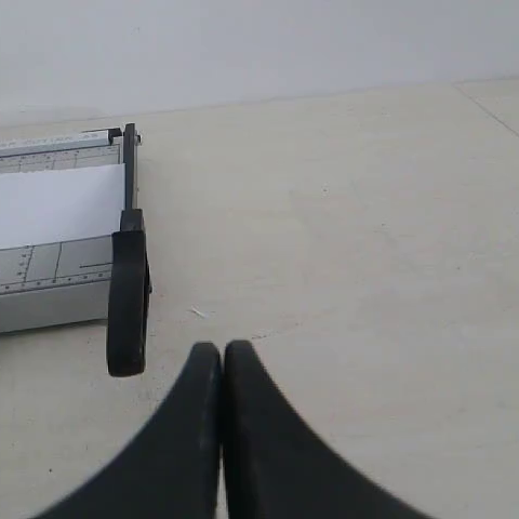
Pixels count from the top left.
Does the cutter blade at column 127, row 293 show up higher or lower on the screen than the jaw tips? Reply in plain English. The cutter blade at column 127, row 293 is higher in the picture.
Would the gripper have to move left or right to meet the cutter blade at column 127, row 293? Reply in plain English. The cutter blade at column 127, row 293 is positioned to the gripper's left.
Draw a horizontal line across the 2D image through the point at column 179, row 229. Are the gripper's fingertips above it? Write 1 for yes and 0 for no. 0.
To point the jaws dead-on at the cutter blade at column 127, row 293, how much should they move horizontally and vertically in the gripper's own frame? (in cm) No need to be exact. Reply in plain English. Aligning the claw with the cutter blade at column 127, row 293 in gripper coordinates takes 5 cm left and 6 cm down.
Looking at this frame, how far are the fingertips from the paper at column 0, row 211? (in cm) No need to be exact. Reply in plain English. The straight-line distance between the gripper tips and the paper at column 0, row 211 is 36 cm.
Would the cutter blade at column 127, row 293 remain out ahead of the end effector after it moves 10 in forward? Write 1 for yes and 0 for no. 0
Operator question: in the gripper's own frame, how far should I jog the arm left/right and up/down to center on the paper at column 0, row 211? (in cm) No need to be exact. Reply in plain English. In the tool frame, pointing the fingers straight at the paper at column 0, row 211 calls for a shift of 18 cm left and 6 cm down.
